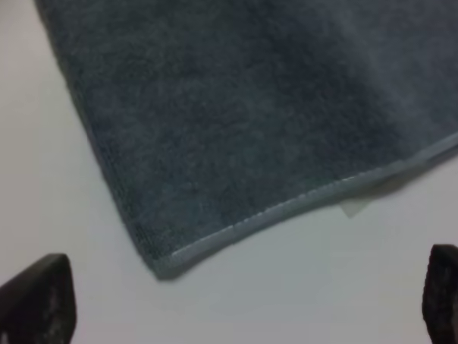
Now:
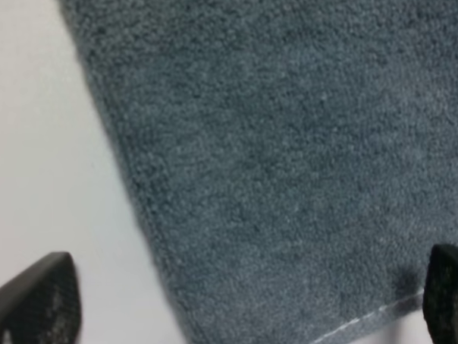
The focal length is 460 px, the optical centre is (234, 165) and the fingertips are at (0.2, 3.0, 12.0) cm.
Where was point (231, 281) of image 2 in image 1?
[157, 201]
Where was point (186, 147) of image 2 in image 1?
[128, 130]
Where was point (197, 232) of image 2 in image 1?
[136, 174]
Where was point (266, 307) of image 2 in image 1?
[178, 217]
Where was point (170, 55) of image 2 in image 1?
[118, 83]
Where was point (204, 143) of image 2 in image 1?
[139, 128]
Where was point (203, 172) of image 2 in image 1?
[139, 143]
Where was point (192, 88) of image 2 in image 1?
[131, 100]
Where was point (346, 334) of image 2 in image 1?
[226, 234]
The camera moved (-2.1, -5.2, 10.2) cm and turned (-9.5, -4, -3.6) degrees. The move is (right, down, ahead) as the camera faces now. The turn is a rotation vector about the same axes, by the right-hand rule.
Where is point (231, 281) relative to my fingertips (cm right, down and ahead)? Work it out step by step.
In image 1: (157, 201)
Lens distortion: small
With the camera's turn undone = (157, 201) rotated by (9.5, 4, 3.6) degrees = (190, 121)
Shift in y = 121 - 281 = -160 px
Pixels from centre = 121 - 165 = -44 px
Depth = (focal length * move down - pixels from centre * move ahead) / shift = (460 * (-5.2) - (-44) * 10.2) / (-160) = (-2392 - (-448.8)) / (-160) = -1943.2 / (-160) = 12.1 cm
Right of the camera = (x - centre x) * depth / focal length = (231 - 234) * 12.1 / 460 = -0.1 cm
Down from the camera = (y - centre y) * depth / focal length = (281 - 165) * 12.1 / 460 = 3.1 cm
From the fingertips = (right, down, depth) - fingertips = (-0.1, 3.1, 12.1) - (0.2, 3.0, 12.0) = (-0.3, 0.1, 0.1) cm
Between the fingers? yes
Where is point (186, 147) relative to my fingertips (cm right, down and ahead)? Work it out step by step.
In image 1: (128, 130)
Lens distortion: small
With the camera's turn undone = (128, 130) rotated by (9.5, 4, 3.6) degrees = (164, 47)
Shift in y = 47 - 147 = -100 px
Pixels from centre = 47 - 165 = -118 px
Depth = (focal length * move down - pixels from centre * move ahead) / shift = (460 * (-5.2) - (-118) * 10.2) / (-100) = (-2392 - (-1203.6)) / (-100) = -1188.4 / (-100) = 11.9 cm
Right of the camera = (x - centre x) * depth / focal length = (186 - 234) * 11.9 / 460 = -1.2 cm
Down from the camera = (y - centre y) * depth / focal length = (147 - 165) * 11.9 / 460 = -0.5 cm
From the fingertips = (right, down, depth) - fingertips = (-1.2, -0.5, 11.9) - (0.2, 3.0, 12.0) = (-1.4, -3.5, -0.1) cm
Between the fingers? no
